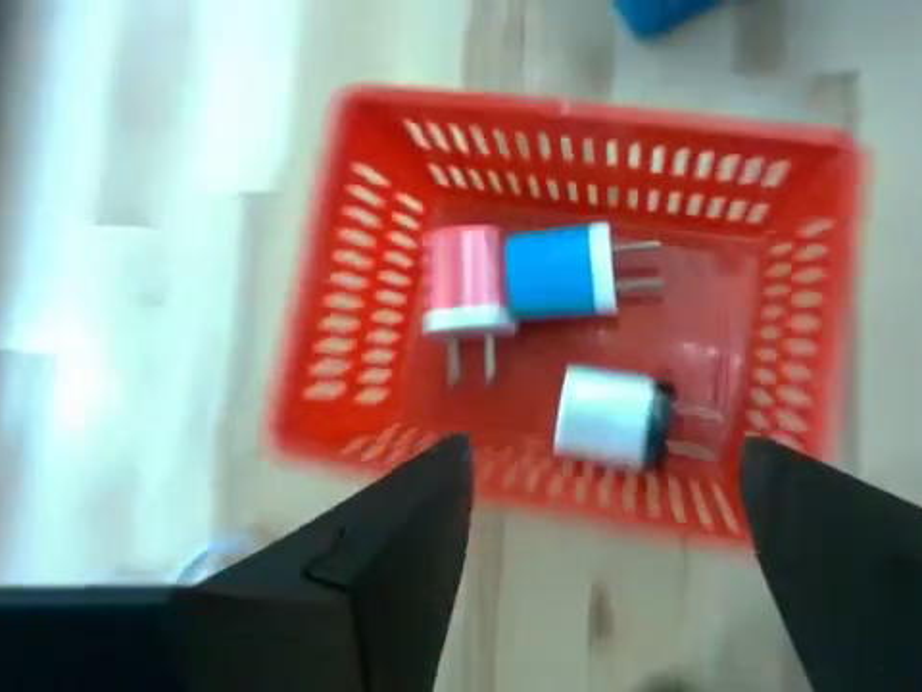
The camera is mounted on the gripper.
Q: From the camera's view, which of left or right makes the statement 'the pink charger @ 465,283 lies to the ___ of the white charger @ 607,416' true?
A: left
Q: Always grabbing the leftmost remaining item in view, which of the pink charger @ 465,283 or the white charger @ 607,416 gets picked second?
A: the white charger
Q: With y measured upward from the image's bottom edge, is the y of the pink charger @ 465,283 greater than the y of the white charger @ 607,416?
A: yes
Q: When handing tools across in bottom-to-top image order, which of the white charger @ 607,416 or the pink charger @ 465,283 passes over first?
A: the white charger
